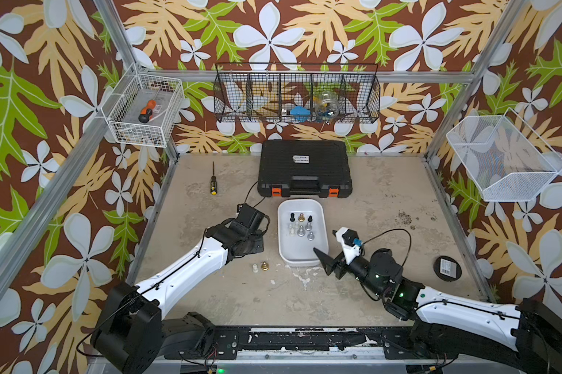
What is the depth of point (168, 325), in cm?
53.9
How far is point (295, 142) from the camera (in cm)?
118.8
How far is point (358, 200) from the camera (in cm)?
107.5
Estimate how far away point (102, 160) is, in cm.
78.8
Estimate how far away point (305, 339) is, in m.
0.772
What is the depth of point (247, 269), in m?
0.891
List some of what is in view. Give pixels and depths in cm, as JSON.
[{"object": "black base rail", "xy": [313, 343], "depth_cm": 76.5}, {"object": "yellow black screwdriver", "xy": [213, 181], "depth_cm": 111.2}, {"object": "black tool case", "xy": [300, 167], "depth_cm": 110.7}]
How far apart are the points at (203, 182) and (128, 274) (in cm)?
42.4
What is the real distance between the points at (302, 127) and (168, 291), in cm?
85.9
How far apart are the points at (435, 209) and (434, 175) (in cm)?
23.8
